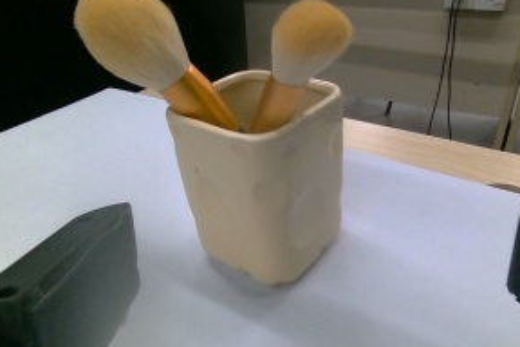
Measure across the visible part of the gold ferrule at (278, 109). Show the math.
True size ≈ 1.8 cm
Opposite edges: (258, 103), (292, 114)
Size in pixels = √((292 - 258)² + (114 - 103)²) = 36 px
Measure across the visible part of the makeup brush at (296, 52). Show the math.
True size ≈ 5.7 cm
Opposite edges: (258, 103), (333, 5)
Size in pixels = √((333 - 258)² + (103 - 5)²) = 123 px
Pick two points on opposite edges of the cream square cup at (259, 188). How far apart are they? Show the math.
True size ≈ 9.5 cm
Opposite edges: (189, 203), (342, 172)
Size in pixels = √((342 - 189)² + (203 - 172)²) = 156 px
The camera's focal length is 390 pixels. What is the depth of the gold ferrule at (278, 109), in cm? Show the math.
Depth = focal length · true size / size in pixels = 390 · 1.8 / 36 = 19.5 cm
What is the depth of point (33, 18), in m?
0.773
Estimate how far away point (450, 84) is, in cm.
134.7
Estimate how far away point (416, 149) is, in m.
0.415
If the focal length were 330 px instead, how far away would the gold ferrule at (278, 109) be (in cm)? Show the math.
Depth = focal length · true size / size in pixels = 330 · 1.8 / 36 = 16.5 cm
